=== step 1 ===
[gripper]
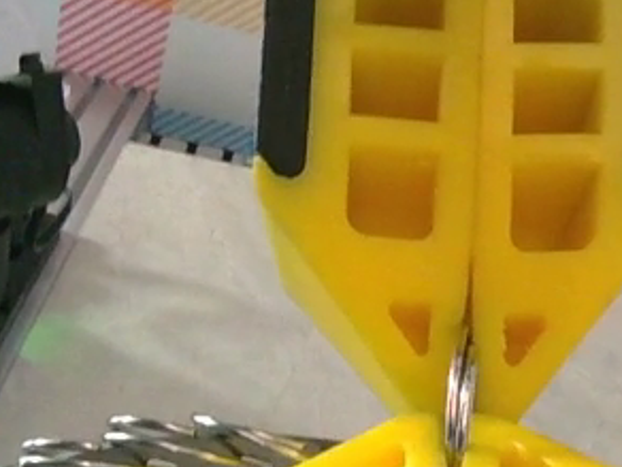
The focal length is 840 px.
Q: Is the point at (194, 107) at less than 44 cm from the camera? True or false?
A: false
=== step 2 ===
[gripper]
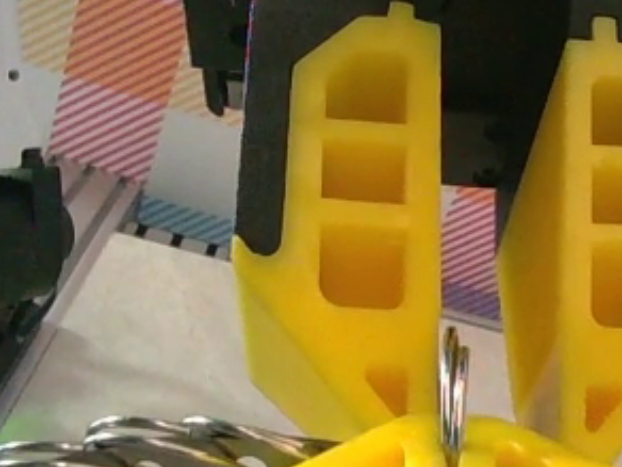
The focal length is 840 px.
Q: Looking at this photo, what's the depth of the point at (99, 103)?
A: 72.6 cm
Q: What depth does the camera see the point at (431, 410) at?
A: 10.2 cm
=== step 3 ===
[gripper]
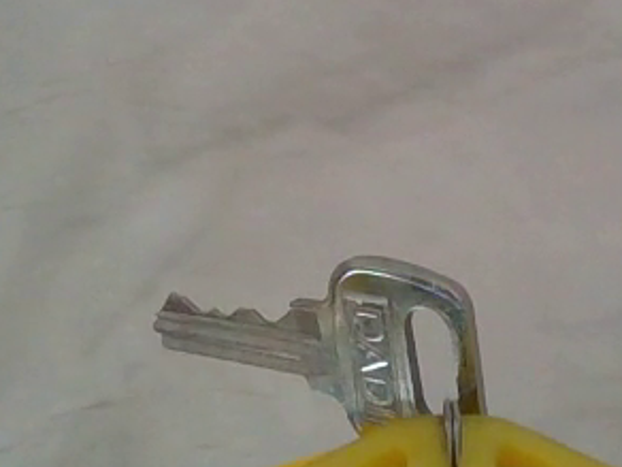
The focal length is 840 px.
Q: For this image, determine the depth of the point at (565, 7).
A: 23.5 cm
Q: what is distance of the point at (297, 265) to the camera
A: 26.6 cm
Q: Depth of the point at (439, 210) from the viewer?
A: 24.7 cm
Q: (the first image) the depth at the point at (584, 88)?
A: 9.8 cm
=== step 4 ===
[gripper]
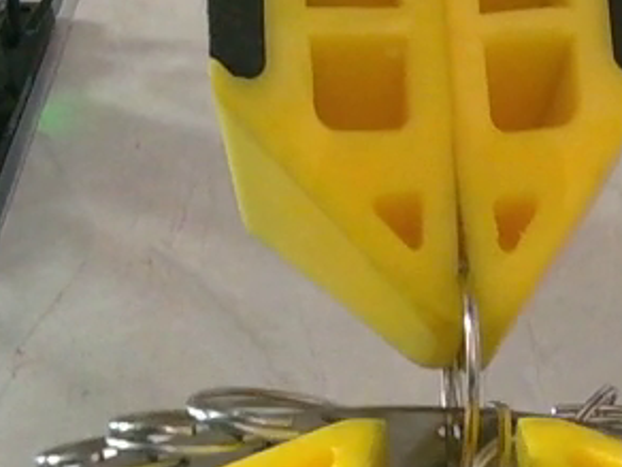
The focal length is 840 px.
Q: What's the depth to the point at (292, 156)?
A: 8.8 cm
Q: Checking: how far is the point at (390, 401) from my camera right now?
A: 36.0 cm
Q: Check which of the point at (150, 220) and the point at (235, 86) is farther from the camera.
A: the point at (150, 220)
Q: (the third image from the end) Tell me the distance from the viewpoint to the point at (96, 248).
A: 65.3 cm
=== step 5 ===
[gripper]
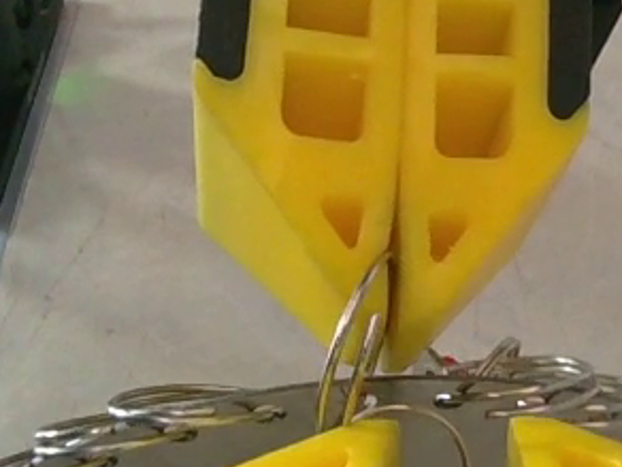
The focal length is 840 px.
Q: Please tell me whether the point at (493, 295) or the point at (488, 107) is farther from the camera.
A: the point at (493, 295)
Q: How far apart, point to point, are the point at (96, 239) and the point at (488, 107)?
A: 35.2 cm
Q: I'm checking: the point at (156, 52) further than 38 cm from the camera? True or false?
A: true
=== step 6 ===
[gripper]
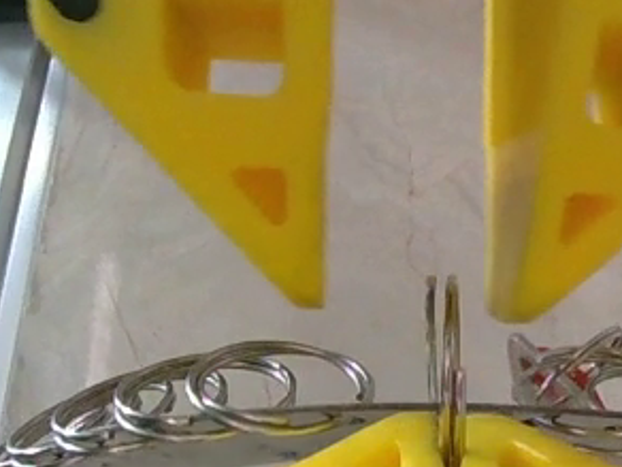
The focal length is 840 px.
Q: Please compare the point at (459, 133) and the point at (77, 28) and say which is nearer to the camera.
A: the point at (77, 28)
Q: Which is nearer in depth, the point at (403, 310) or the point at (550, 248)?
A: the point at (550, 248)
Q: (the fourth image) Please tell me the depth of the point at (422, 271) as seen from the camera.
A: 8.7 cm
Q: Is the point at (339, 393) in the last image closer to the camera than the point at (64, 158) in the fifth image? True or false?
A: true
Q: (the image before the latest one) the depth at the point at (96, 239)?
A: 43.3 cm
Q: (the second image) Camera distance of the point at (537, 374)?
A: 11.6 cm
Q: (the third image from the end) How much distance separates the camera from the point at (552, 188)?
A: 8.7 cm
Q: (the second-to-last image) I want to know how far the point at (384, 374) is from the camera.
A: 10.7 cm
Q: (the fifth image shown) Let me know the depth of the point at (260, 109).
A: 10.0 cm
